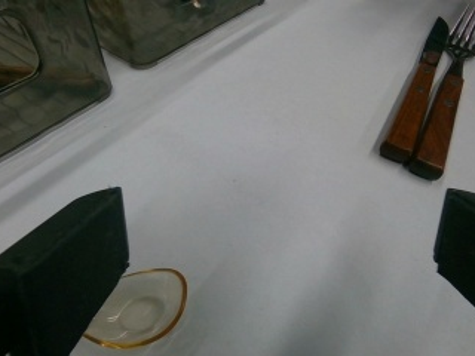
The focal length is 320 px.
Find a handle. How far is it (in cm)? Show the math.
Location: (395, 149)
Opposite edges: (400, 107), (423, 118)
Size in the image = sqrt((423 - 400)^2 + (118 - 107)^2) = 25 px
Physical size ≈ 1.4 cm
Depth = focal length * physical size / size in the image = 320 * 1.4 / 25 = 17.9 cm
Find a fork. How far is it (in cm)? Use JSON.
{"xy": [428, 160], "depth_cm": 16.3}
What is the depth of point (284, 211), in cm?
15.2
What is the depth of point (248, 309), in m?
0.124
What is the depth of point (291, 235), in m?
0.145
